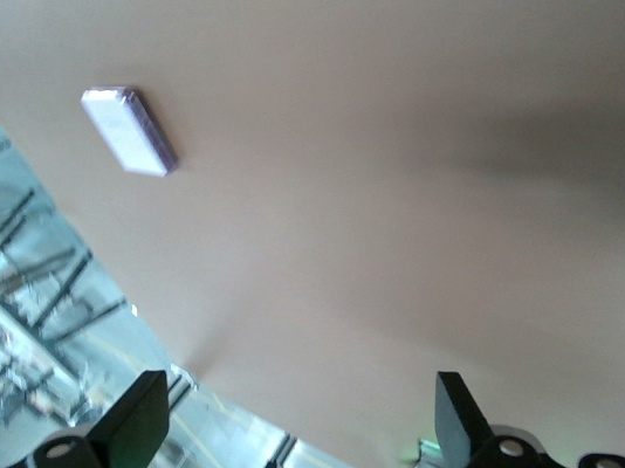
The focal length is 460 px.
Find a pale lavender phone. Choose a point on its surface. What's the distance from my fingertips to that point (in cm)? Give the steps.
Where the fingertips would meet: at (302, 382), depth ≈ 16.4 cm
Pale lavender phone: at (126, 130), depth ≈ 42.1 cm
Ahead = object depth - fingertip depth = 42.1 - 16.4 = 25.7 cm
Right of the fingertips ≈ -18.0 cm
Down from the fingertips ≈ -13.7 cm
Straight-line distance = √(ahead² + right² + down²) = √(25.7² + (-18.0)² + (-13.7)²) = 34.2 cm
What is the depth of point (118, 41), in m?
0.373
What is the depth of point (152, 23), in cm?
34.0
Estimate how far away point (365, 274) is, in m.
0.411
